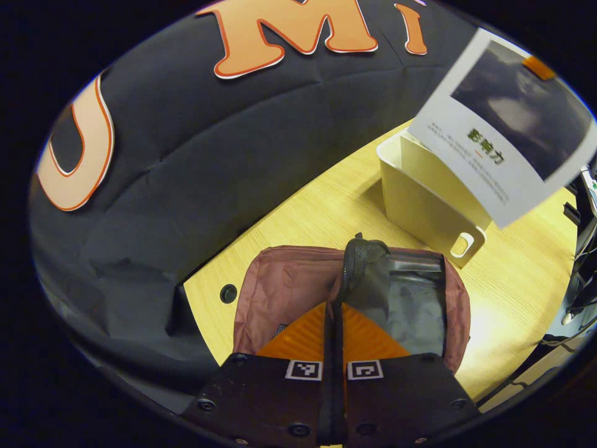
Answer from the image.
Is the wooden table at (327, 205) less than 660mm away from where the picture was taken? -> Yes.
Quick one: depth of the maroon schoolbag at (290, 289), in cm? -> It's about 31.5cm away.
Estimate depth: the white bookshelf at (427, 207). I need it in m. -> 0.277m from the camera.
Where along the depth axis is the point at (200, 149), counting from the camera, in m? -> Depth: 0.290m.
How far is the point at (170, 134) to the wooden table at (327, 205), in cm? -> Roughly 40.9cm in a straight line.
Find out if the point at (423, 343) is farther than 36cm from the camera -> No.
